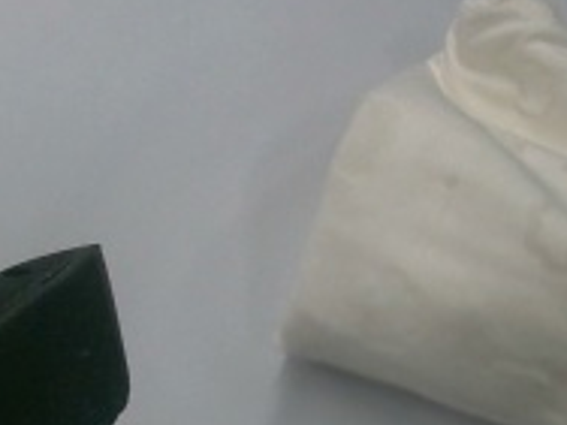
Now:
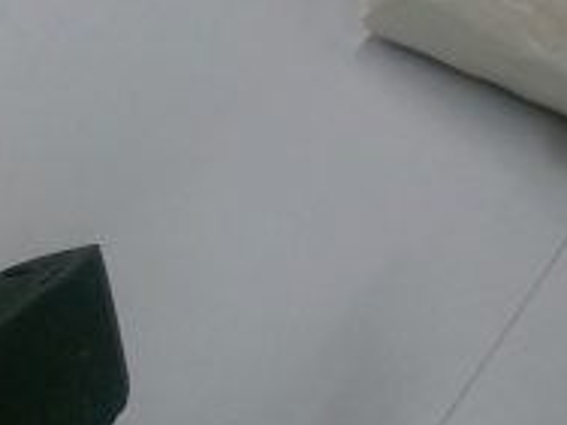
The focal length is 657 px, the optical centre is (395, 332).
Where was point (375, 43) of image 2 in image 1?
[304, 366]
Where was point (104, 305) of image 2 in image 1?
on the gripper
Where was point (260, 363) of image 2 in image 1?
out of view
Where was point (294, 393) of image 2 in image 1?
out of view
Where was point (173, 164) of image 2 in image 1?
out of view
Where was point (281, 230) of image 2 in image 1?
out of view
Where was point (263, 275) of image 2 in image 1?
out of view
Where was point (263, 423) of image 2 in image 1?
out of view
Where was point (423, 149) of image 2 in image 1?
out of view
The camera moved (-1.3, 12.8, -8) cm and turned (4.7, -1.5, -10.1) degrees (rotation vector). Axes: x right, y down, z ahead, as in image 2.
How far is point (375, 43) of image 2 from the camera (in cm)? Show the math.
Same point in image 1: (304, 366)
Lens distortion: small
With the camera's turn undone = (304, 366) rotated by (-4.7, 1.5, 10.1) degrees = (312, 405)
Disparity in y = 405 − 43 = 362 px
Pixels from centre = 405 − 332 = 73 px
Depth = (focal length × move down − pixels from centre × move ahead) / disparity = (657 × 12.8 − 73 × (-8)) / 362 = (8409.6 − (-584)) / 362 = 8993.6 / 362 = 24.8 cm
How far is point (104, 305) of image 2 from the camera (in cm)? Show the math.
Same point in image 1: it moves with the camera, so can't triangulate
Depth ≈ 8.3 cm
